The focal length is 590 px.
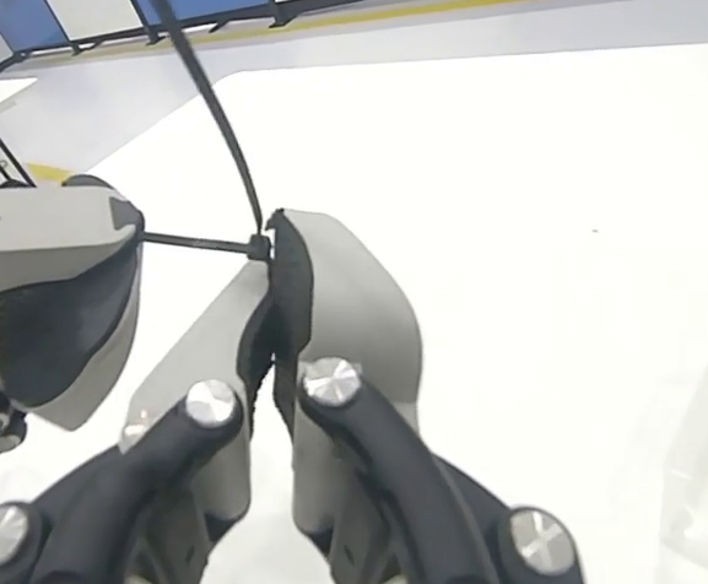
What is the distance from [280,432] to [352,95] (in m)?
0.377

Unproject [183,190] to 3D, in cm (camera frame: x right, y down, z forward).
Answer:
(-15.8, -9.6, 50.2)

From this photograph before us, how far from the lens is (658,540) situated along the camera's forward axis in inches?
8.00

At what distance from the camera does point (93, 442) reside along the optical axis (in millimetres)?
300

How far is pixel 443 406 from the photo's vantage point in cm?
26.2

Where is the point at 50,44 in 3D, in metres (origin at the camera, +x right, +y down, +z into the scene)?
(-2.326, -1.920, 3.904)

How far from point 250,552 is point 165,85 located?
114.70 inches

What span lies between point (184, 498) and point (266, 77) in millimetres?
651

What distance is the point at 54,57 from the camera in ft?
13.197

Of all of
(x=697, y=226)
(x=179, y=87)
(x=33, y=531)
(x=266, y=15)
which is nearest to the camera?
(x=33, y=531)

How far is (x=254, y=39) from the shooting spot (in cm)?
285.1

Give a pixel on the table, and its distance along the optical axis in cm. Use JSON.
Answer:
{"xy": [595, 156], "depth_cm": 36.6}

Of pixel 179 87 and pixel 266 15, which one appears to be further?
pixel 266 15

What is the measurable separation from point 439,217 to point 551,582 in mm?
308

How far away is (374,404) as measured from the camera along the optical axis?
86mm

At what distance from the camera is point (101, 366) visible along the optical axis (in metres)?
0.123

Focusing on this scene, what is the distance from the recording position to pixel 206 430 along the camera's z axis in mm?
79

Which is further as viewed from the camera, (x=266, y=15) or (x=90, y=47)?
(x=90, y=47)

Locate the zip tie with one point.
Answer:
(215, 113)
